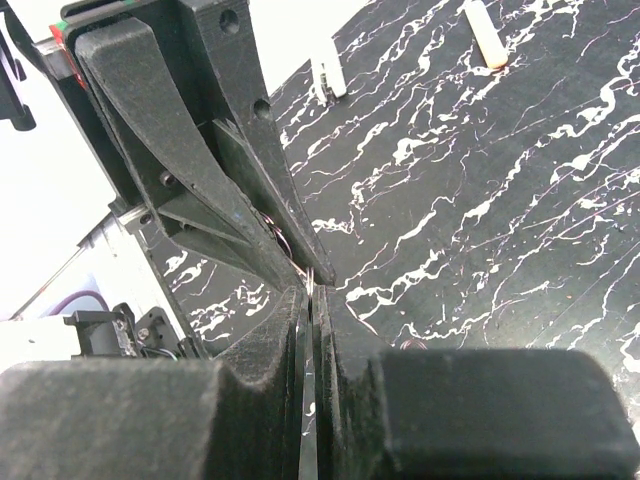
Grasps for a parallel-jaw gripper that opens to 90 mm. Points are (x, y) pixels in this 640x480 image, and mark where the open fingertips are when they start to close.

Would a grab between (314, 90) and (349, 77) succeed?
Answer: Yes

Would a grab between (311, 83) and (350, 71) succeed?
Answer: Yes

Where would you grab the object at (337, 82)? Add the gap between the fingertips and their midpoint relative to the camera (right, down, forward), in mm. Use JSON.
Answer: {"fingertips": [[311, 80], [347, 65]], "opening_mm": 59, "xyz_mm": [13, -256, 588]}

